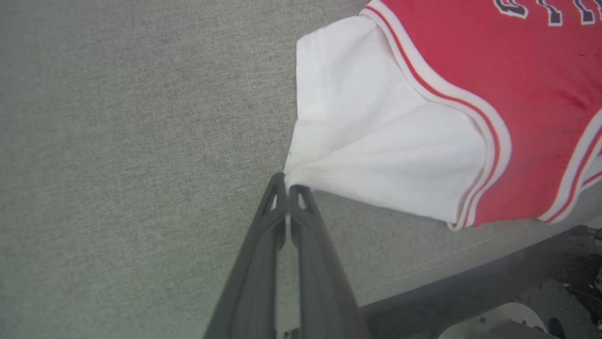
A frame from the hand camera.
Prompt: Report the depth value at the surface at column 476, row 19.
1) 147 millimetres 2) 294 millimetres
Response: 1

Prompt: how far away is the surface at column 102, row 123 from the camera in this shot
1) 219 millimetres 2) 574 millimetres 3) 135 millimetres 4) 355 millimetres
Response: 3

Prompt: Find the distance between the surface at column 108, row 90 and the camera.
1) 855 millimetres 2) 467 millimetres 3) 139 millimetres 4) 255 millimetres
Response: 3

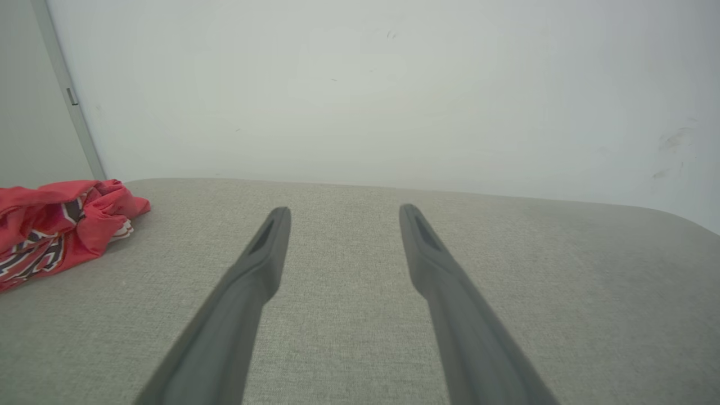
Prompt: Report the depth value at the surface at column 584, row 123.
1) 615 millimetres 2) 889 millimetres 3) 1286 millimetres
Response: 1

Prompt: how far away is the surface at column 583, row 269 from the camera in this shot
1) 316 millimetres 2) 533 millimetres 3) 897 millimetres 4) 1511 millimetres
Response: 1

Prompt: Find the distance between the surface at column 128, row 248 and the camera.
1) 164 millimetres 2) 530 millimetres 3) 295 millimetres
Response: 3

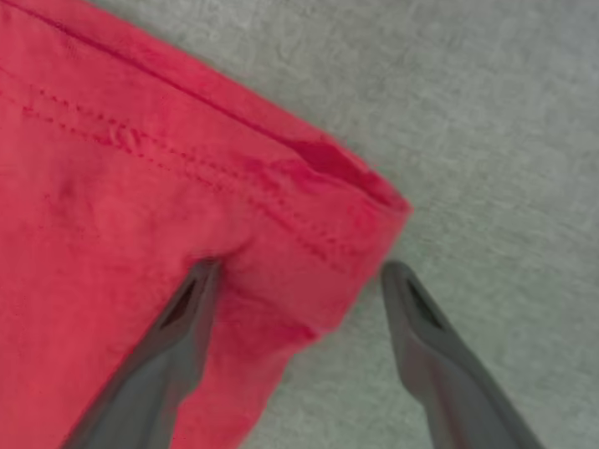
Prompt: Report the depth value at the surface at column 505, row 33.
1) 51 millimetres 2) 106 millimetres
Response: 2

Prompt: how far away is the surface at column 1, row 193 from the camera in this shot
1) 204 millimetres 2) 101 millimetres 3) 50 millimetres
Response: 2

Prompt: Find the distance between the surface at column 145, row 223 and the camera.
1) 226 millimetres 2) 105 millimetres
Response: 2

